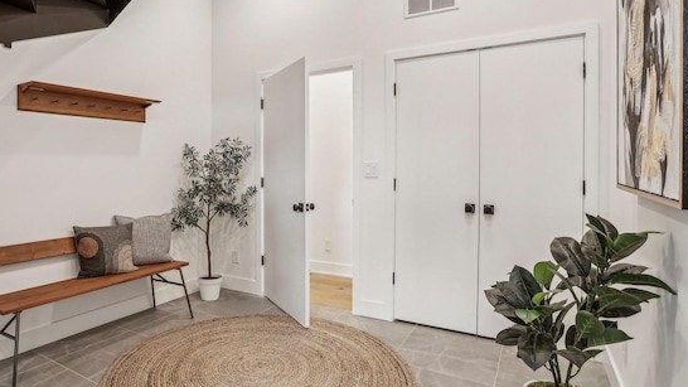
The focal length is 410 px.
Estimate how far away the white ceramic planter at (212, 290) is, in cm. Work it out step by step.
Edges: (210, 276), (210, 301)
True size ≈ 23.6 cm
Size in pixels = 301 - 276 = 25 px
Distance = focal length × true size / size in pixels = 410 × 23.6 / 25 = 387.0 cm
